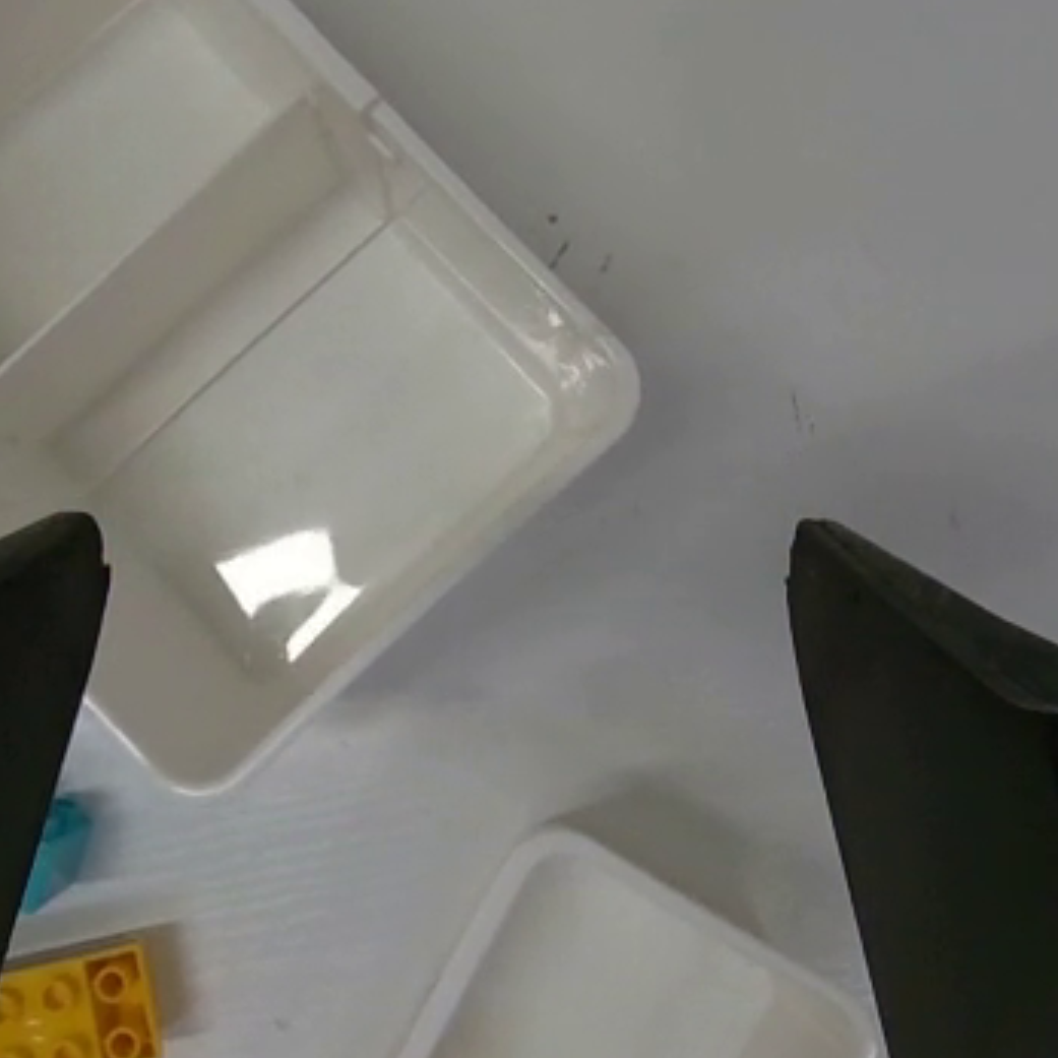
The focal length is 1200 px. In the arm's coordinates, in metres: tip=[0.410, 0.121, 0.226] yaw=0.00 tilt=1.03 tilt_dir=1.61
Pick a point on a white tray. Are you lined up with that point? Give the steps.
White tray: pixel (71, 221)
Going straight down, the gripper lands at: (517, 572)
Error right in the picture ≈ -0.139 m
Error up in the picture ≈ 0.107 m
Picture right, in the arm's axes = (cos(yaw), sin(yaw)) = (cos(0.00), sin(0.00)) = (1.000, 0.000)
Picture up, in the arm's axes = (-sin(yaw), cos(yaw)) = (0.000, 1.000)
Move = error right × picture right + error up × picture up = -0.139 × (1.000, 0.000) + 0.107 × (0.000, 1.000) = (-0.139, 0.107) m
Target = tip + move = (0.410, 0.121) + (-0.139, 0.107) = (0.271, 0.228) m
Distance to move = √((-0.139)² + 0.107²) = 0.175 m
Lined up (within 0.02 m)? 0.175 ≥ 0.02, so no
